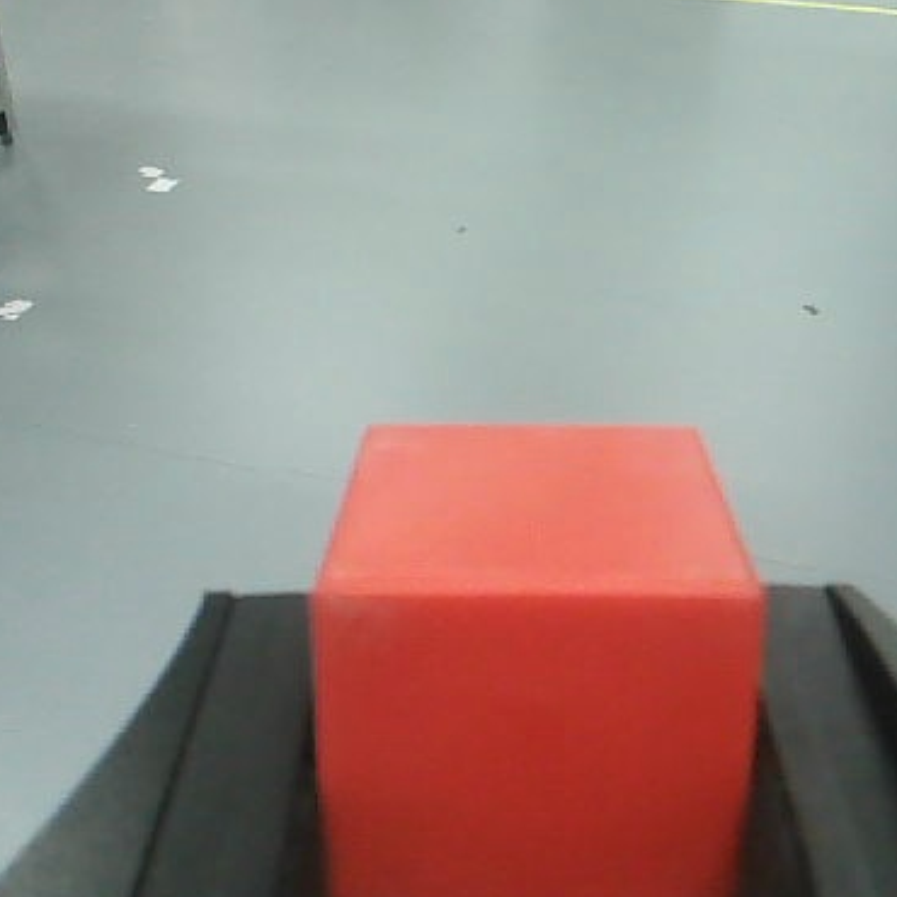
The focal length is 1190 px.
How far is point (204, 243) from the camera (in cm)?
235.9
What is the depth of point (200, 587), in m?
1.535
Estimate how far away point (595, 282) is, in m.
2.283
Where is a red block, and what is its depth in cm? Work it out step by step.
Position in the image: (539, 597)
Endpoints: (318, 688), (755, 688)
Apparent span = 755 - 318 = 437 px
Physical span ≈ 3.1 cm
Distance from the camera = focal length · physical span / apparent span = 1190 · 3.1 / 437 = 8.4 cm
